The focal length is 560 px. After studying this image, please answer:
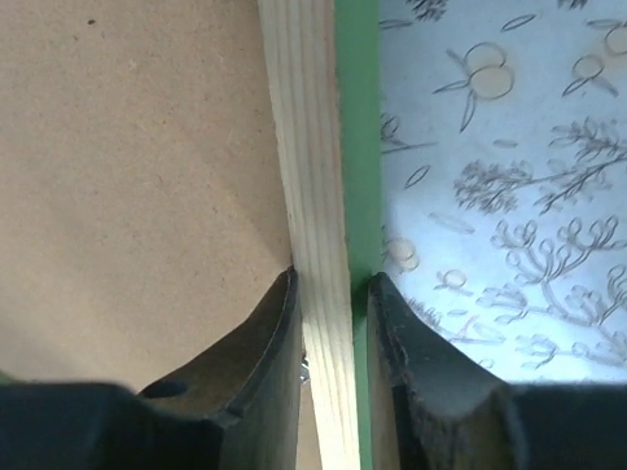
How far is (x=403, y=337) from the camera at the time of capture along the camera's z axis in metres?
0.095

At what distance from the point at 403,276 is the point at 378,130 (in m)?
0.061

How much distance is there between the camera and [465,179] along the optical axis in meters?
0.159

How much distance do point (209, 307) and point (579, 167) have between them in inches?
5.57

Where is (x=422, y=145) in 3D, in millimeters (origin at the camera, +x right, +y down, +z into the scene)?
(31, -25, 157)

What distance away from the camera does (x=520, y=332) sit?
0.612ft

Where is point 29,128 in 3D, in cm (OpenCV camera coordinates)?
(-10.6, -4.0, 21.1)

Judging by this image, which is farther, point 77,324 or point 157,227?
point 77,324

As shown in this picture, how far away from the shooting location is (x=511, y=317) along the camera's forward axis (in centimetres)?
18.4

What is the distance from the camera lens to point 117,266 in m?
0.235

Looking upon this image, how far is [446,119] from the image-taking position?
5.88 inches

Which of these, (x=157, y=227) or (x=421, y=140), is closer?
(x=421, y=140)

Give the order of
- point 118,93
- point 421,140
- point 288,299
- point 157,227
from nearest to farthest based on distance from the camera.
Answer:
point 288,299
point 421,140
point 118,93
point 157,227

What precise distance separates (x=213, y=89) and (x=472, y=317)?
113 mm

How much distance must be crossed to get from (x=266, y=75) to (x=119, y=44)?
0.050 m

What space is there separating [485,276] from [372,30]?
0.086 metres

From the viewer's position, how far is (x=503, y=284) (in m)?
0.177

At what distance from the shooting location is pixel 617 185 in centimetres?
14.2

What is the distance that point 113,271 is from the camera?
0.239 m

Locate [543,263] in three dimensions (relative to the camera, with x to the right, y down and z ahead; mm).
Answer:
(69, 9, 166)

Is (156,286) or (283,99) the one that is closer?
(283,99)

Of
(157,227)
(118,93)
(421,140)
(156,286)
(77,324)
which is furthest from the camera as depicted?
(77,324)

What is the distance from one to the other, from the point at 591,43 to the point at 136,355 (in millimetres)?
238
